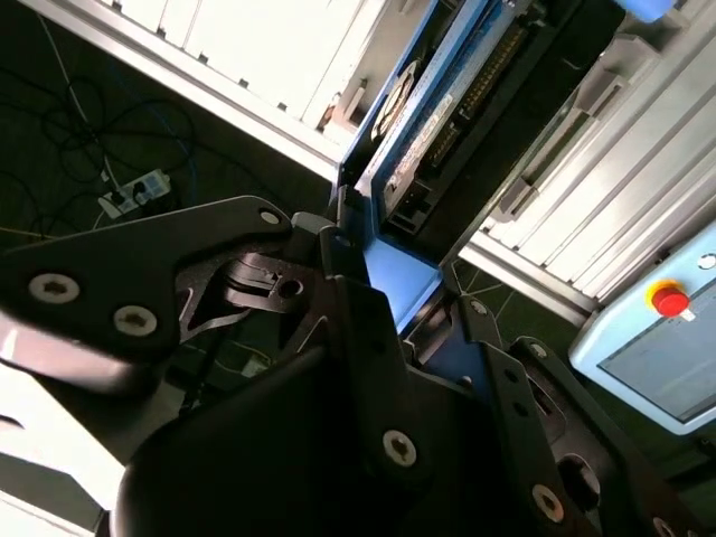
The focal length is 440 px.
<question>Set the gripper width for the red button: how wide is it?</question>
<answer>Maybe 31mm.</answer>
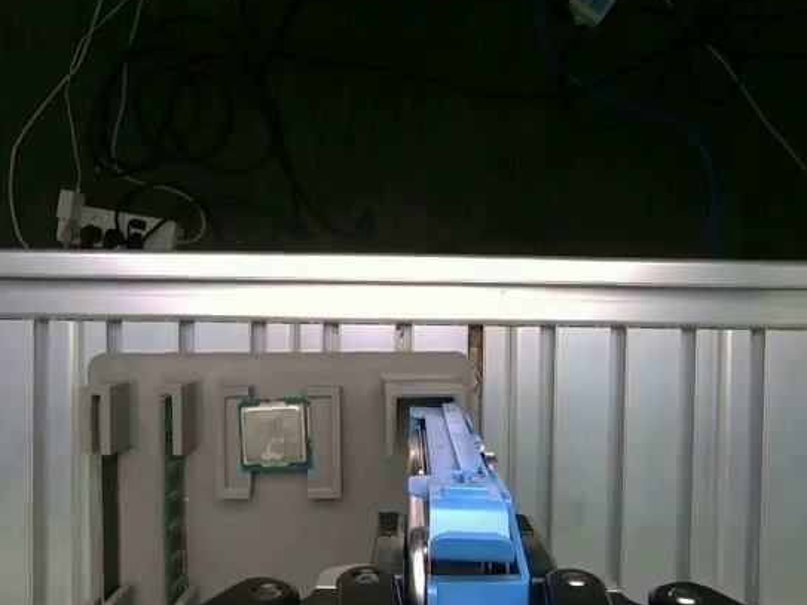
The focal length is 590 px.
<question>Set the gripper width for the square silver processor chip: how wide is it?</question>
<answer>Maybe 35mm.</answer>
